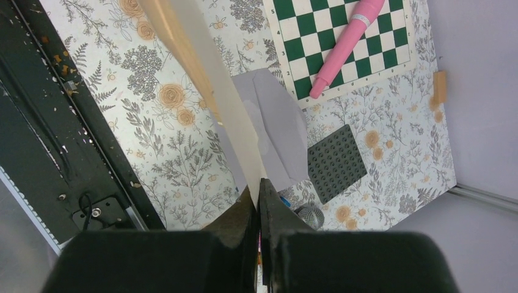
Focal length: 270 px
Input: the dark grey studded plate, width
Output: Roughly 0.128 m.
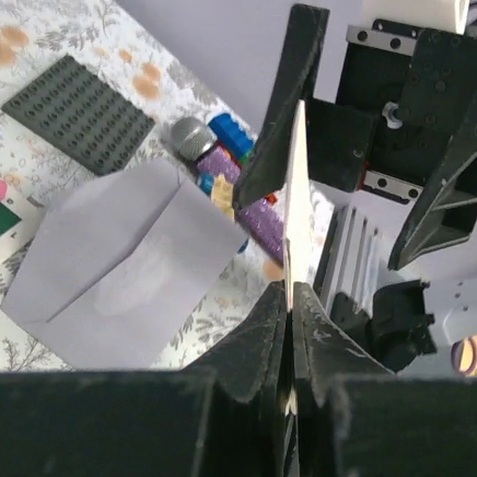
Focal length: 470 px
Input: the envelope, width
Output: Roughly 0.163 m.
